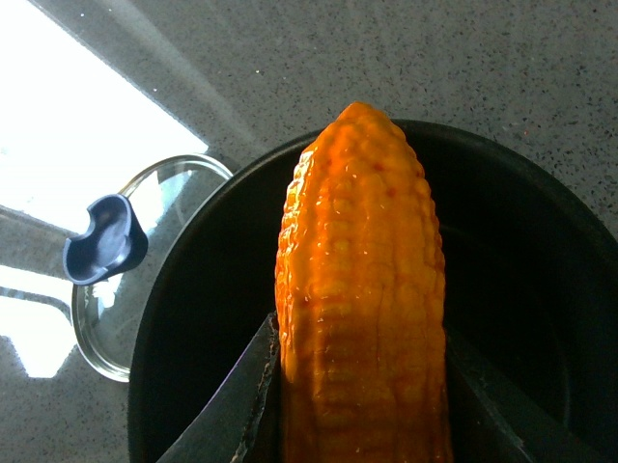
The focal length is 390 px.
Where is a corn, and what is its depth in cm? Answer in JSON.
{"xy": [359, 272], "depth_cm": 7.6}
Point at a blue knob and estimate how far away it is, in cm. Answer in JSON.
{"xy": [112, 246], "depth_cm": 24.9}
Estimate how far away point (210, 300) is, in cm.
18.8
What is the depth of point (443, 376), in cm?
7.7
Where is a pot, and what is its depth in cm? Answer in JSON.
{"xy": [205, 293], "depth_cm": 18.4}
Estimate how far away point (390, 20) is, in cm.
27.3
